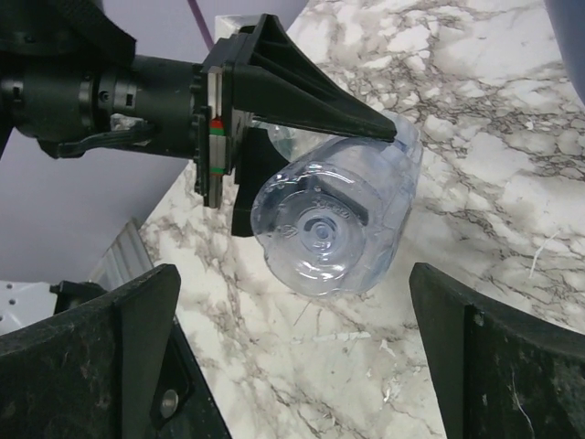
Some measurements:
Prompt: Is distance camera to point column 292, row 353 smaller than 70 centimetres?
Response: Yes

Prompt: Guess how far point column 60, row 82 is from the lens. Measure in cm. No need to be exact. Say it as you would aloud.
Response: Twenty-one centimetres

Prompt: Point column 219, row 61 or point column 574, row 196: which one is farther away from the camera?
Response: Point column 574, row 196

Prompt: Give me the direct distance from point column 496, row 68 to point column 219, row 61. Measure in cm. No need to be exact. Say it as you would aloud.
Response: Thirty centimetres

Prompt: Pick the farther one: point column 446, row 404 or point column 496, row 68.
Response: Point column 496, row 68

